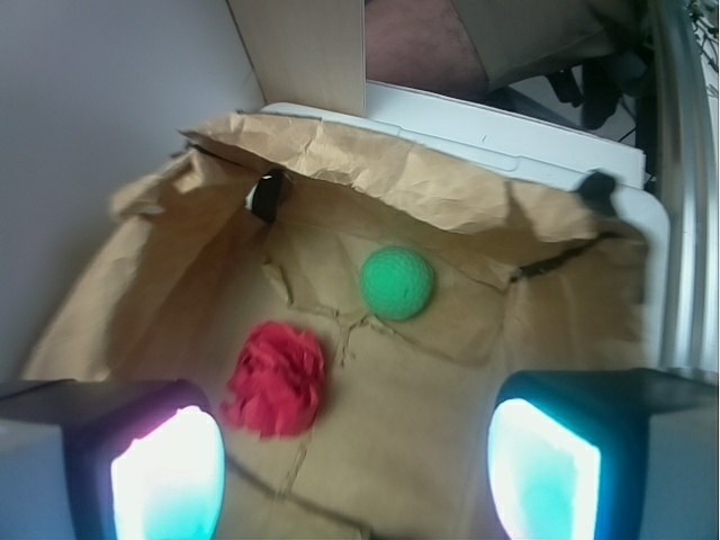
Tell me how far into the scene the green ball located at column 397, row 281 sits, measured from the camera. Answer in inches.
7.4 in
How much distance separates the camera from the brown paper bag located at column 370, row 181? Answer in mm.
120 mm
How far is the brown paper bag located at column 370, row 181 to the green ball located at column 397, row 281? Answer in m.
0.078 m
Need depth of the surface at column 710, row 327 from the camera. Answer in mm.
193 mm
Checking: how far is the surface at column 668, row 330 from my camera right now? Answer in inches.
7.8 in
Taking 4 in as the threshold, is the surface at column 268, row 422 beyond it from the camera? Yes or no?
yes
